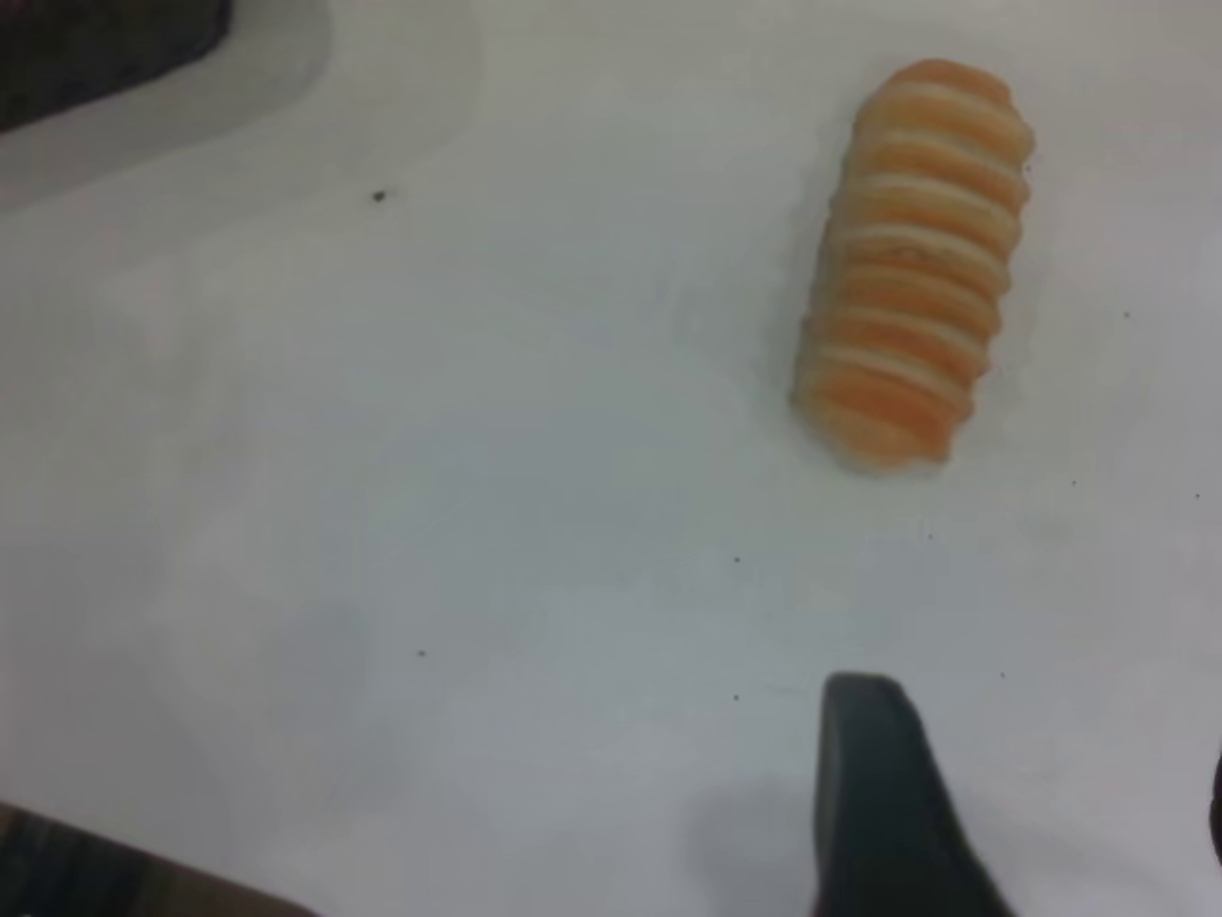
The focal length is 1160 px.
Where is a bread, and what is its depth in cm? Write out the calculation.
Pixel: (915, 268)
Edge pixels: (819, 245), (1009, 287)
Span in pixels = sqrt((1009 - 819)^2 + (287 - 245)^2) = 195 px
True span: about 6.5 cm
Depth = focal length * true span / span in pixels = 1160 * 6.5 / 195 = 38.7 cm
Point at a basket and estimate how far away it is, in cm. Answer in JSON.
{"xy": [96, 46], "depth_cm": 44.5}
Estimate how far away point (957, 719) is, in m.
0.382
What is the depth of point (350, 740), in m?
0.387
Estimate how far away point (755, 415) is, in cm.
41.3
